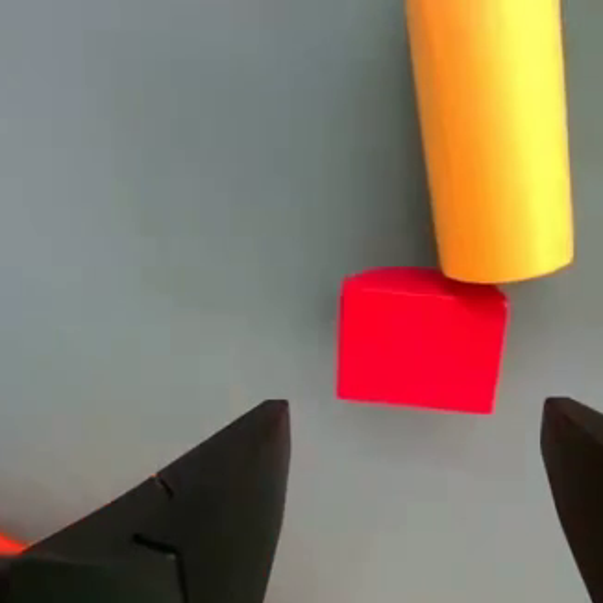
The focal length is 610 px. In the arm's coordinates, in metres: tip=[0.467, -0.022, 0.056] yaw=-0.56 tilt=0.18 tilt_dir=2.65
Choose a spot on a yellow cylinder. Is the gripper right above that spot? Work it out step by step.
Yellow cylinder: pixel (485, 43)
Where the gripper would land: (446, 355)
Offset right in the picture: about 0.005 m
Offset up in the picture: about 0.066 m
Picture right, in the arm's axes = (cos(yaw), sin(yaw)) = (cos(-0.56), sin(-0.56)) = (0.847, -0.531)
Picture up, in the arm's axes = (-sin(yaw), cos(yaw)) = (0.531, 0.847)
Move = offset right * picture right + offset up * picture up = 0.005 * (0.847, -0.531) + 0.066 * (0.531, 0.847) = (0.039, 0.053) m
Goal = tip + move = (0.467, -0.022) + (0.039, 0.053) = (0.506, 0.031) m
Length of the move = sqrt(0.039^2 + 0.053^2) = 0.066 m
Lined up (within 0.02 m)? 0.066 >= 0.02, so no
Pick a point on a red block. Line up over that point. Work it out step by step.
Red block: pixel (424, 322)
Where the gripper would land: (446, 355)
Offset right in the picture: about -0.005 m
Offset up in the picture: about 0.008 m
Picture right, in the arm's axes = (cos(yaw), sin(yaw)) = (cos(-0.56), sin(-0.56)) = (0.847, -0.531)
Picture up, in the arm's axes = (-sin(yaw), cos(yaw)) = (0.531, 0.847)
Move = offset right * picture right + offset up * picture up = -0.005 * (0.847, -0.531) + 0.008 * (0.531, 0.847) = (0.000, 0.009) m
Goal = tip + move = (0.467, -0.022) + (0.000, 0.009) = (0.467, -0.013) m
Length of the move = sqrt(0.000^2 + 0.009^2) = 0.009 m
Lined up already (within 0.02 m)? 0.009 < 0.02, so yes
